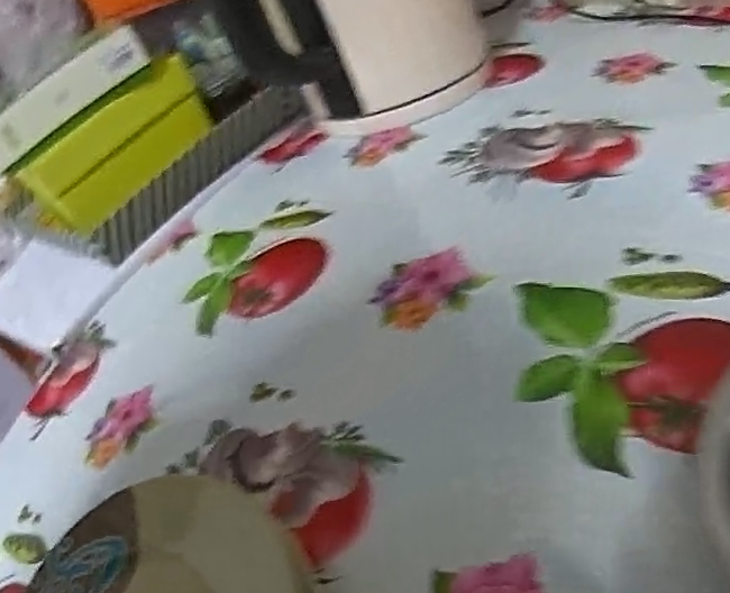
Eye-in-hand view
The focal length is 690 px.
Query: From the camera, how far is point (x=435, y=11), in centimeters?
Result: 45.7 centimeters
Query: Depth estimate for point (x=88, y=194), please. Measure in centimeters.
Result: 53.6 centimeters
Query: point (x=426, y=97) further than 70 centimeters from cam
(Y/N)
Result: N
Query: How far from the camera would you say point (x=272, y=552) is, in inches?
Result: 8.5 inches
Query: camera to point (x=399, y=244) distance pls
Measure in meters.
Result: 0.376 meters
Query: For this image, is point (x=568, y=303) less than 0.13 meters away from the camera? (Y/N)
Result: N
